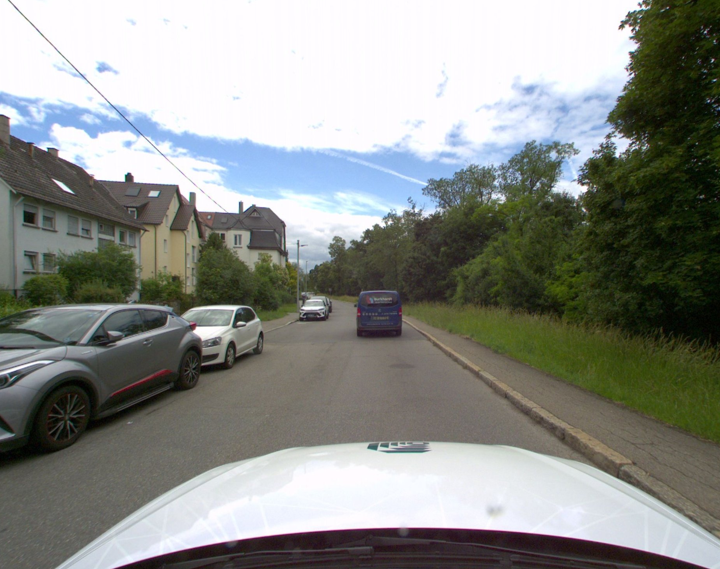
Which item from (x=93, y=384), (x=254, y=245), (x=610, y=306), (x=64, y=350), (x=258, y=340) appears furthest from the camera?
(x=254, y=245)

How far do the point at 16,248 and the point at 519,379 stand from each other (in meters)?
29.3

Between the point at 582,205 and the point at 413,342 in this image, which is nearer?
the point at 582,205

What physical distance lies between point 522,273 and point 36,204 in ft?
96.0

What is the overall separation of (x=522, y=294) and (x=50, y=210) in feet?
98.7

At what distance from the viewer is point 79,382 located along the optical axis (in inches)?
177

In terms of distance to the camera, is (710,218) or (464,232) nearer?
(710,218)

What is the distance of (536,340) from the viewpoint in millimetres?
10713

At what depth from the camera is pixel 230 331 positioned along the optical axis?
359 inches

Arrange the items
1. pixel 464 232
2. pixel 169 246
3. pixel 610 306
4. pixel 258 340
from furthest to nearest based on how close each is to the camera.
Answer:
pixel 169 246
pixel 464 232
pixel 258 340
pixel 610 306

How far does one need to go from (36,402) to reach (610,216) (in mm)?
10834

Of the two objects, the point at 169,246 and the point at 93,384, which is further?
the point at 169,246

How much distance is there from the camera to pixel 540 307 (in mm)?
16729

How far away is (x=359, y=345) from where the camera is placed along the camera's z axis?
41.2ft

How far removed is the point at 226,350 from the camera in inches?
349

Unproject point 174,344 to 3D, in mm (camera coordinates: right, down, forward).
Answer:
(-2979, 983, 6442)

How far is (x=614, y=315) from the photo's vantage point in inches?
411

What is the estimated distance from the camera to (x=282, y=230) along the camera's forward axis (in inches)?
2815

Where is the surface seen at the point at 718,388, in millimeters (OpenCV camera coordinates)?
(5388, 1540, 5154)

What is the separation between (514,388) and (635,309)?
5318 mm

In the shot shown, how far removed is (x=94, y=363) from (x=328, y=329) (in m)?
13.5

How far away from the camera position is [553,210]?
21.9 meters

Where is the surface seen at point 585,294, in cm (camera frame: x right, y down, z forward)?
(611, 26, 966)
